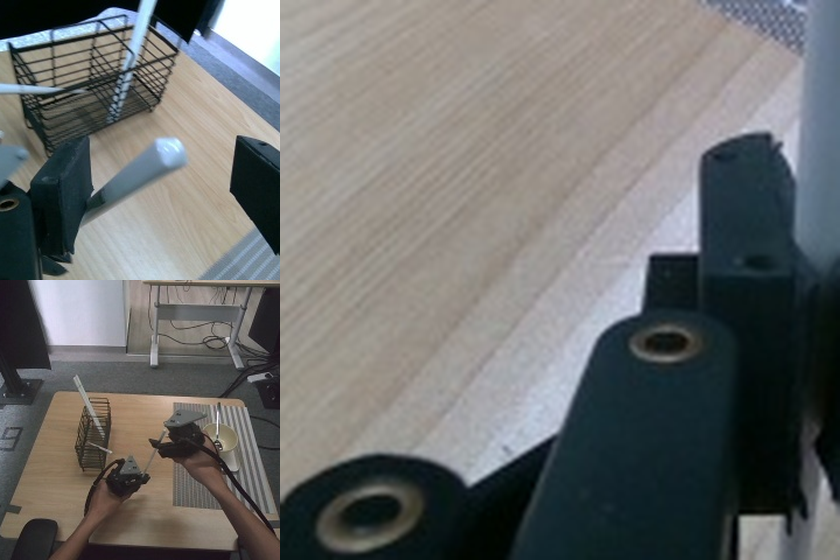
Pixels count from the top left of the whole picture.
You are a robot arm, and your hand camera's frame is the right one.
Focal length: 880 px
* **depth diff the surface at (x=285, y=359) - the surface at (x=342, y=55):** -0.039 m.
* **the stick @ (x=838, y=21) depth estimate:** 0.068 m.
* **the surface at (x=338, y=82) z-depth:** 0.224 m.
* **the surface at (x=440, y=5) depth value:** 0.231 m.
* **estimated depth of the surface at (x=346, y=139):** 0.215 m.
